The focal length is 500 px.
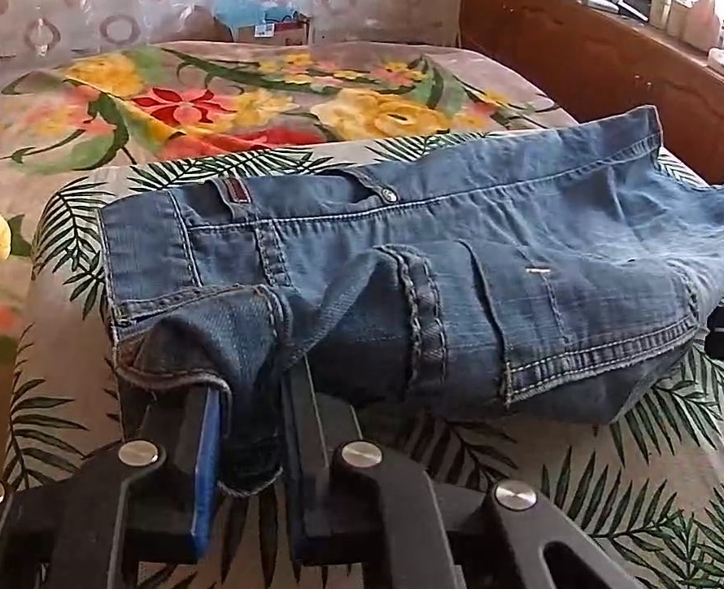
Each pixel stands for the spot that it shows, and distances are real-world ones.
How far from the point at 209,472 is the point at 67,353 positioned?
196 millimetres

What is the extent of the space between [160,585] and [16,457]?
3.56 inches

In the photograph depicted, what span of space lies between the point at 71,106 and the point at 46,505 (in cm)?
104.5

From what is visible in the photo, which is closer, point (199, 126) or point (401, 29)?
point (199, 126)

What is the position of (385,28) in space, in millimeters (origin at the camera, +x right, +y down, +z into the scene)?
(147, -1130, 1964)

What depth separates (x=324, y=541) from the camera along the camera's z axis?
70 millimetres

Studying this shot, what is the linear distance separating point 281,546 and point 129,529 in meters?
0.139

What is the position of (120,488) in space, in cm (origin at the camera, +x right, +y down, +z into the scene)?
(-3.5, 3.1, 6.7)

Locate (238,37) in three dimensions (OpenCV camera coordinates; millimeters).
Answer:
(-417, -928, 1614)

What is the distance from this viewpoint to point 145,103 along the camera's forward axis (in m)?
0.942

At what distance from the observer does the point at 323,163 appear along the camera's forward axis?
1.258 feet

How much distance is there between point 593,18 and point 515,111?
2.291 feet

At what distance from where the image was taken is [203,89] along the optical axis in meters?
1.052

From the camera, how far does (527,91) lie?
1.281 metres

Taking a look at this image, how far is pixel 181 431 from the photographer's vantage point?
85 mm

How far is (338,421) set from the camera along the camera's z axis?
94mm

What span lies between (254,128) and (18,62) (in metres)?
1.359

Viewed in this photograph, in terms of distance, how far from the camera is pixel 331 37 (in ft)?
6.274

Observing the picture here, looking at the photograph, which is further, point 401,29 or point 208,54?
point 401,29

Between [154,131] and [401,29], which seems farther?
[401,29]

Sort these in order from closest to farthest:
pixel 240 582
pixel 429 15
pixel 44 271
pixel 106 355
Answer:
pixel 240 582
pixel 106 355
pixel 44 271
pixel 429 15

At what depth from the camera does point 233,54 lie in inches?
47.44

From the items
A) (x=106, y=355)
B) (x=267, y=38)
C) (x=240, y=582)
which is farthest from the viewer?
(x=267, y=38)
